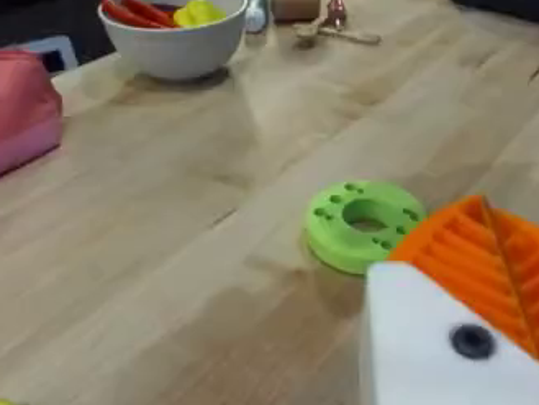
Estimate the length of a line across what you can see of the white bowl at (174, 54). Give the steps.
Actual size ~ 13.3 cm
Opposite edges: (107, 30), (241, 30)
Size in pixels = 241 - 107 = 134 px
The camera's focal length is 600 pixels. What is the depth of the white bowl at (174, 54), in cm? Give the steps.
Distance from the camera = focal length * actual size / size in pixels = 600 * 13.3 / 134 = 59.6 cm
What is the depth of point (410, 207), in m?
0.44
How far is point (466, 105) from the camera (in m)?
0.60
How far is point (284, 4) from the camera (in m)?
0.76
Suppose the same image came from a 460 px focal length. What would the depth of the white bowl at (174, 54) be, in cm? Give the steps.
Distance from the camera = focal length * actual size / size in pixels = 460 * 13.3 / 134 = 45.7 cm
